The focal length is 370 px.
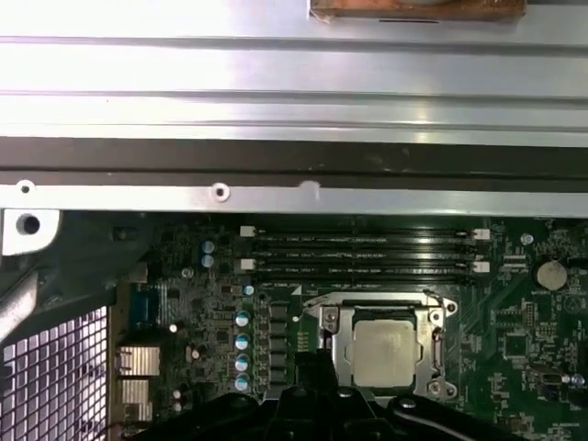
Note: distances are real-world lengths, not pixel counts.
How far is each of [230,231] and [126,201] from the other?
14.9 centimetres

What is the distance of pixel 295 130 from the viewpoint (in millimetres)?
270

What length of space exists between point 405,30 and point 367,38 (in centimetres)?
2.9

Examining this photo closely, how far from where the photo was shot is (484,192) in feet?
0.31

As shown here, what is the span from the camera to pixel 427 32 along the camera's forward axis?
0.27 metres

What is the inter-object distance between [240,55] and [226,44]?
0.01 m

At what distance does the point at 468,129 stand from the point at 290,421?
253mm

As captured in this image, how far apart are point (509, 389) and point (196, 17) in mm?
341

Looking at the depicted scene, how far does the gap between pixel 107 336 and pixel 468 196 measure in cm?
19.8

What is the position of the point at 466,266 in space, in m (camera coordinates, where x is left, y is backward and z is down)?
(-0.114, -0.237, 0.028)

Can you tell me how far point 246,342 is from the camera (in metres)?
0.23

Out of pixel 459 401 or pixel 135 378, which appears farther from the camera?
pixel 459 401

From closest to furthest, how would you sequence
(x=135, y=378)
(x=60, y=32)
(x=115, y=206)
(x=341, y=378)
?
(x=115, y=206)
(x=135, y=378)
(x=341, y=378)
(x=60, y=32)

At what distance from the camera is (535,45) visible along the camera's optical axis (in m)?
0.27

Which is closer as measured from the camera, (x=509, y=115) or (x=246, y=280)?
(x=246, y=280)

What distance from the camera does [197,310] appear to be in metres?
0.24

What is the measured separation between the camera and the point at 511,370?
243 millimetres

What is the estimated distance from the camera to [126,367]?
8.25 inches

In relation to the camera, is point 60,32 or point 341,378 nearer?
point 341,378

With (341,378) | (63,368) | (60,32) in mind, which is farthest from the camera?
(60,32)

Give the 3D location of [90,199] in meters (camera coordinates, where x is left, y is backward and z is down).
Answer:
(0.051, -0.092, -0.006)

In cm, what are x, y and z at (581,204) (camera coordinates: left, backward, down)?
(-7.5, -9.4, -0.5)

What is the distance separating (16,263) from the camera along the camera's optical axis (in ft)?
0.33
